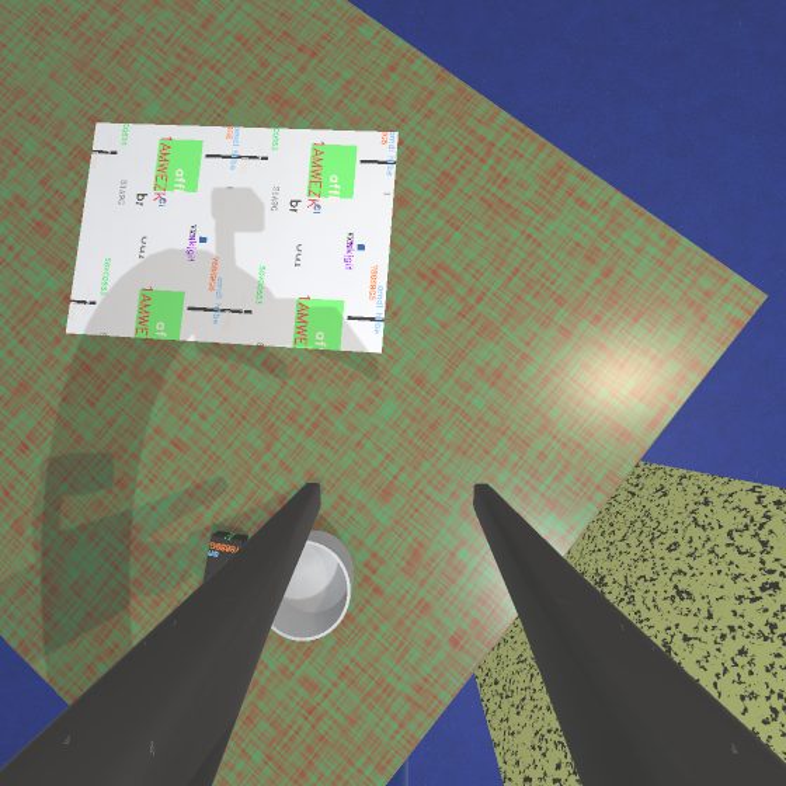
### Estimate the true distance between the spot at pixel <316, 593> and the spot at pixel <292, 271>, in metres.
0.282 metres.

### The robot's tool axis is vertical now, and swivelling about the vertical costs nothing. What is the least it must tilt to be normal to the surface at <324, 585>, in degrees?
0 deg.

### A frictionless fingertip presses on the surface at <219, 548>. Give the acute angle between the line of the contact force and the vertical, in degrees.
0 deg.

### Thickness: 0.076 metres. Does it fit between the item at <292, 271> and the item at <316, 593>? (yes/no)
Yes.

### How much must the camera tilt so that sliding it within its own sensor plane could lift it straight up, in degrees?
85 deg.

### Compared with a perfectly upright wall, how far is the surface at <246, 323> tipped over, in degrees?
90 deg.

